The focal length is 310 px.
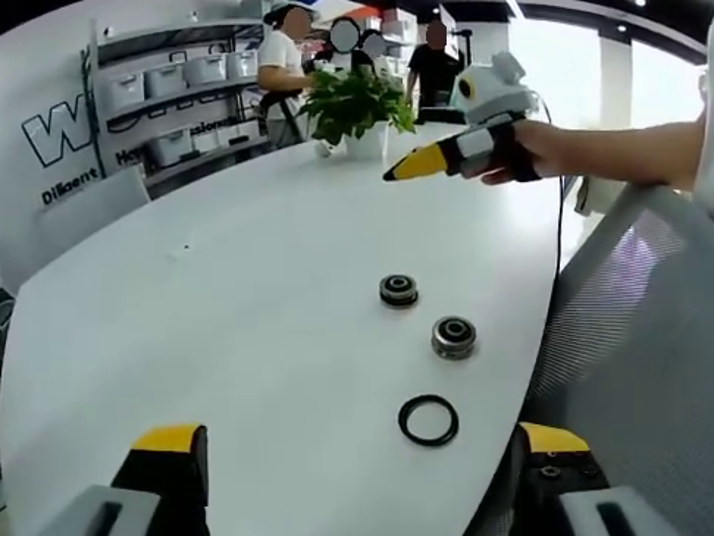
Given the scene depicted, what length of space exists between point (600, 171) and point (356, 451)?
36.1 centimetres

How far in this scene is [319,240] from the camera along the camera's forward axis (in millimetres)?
495

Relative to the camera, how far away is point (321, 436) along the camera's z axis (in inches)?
8.33

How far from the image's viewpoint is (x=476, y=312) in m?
0.32

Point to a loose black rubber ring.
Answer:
[428, 419]

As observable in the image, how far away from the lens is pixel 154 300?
393 mm

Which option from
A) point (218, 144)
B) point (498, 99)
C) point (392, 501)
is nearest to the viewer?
point (392, 501)

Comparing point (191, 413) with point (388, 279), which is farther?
point (388, 279)

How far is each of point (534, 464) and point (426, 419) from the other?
16.2 centimetres

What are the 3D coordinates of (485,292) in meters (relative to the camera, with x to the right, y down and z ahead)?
(0.152, 0.028, 0.344)

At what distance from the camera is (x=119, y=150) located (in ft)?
6.07

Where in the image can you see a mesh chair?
(670,357)

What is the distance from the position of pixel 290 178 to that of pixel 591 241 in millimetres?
769

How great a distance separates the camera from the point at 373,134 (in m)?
0.90

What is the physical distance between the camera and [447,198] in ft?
2.02

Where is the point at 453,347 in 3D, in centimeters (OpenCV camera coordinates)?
(8.5, 7.0, 26.0)

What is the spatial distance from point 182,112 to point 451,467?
3038mm

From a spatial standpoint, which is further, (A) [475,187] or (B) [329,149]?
(B) [329,149]

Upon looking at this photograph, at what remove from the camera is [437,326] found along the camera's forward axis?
27.9cm
